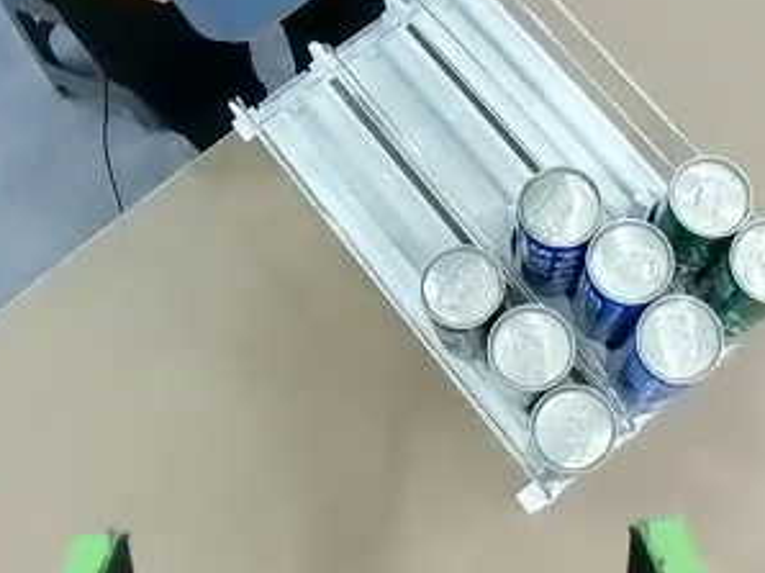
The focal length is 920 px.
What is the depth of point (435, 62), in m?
0.724
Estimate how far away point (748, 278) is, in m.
0.513
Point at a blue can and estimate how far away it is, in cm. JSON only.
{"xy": [673, 350], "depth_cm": 50.8}
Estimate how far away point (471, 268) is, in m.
0.553
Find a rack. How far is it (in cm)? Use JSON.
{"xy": [412, 132], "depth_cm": 71.0}
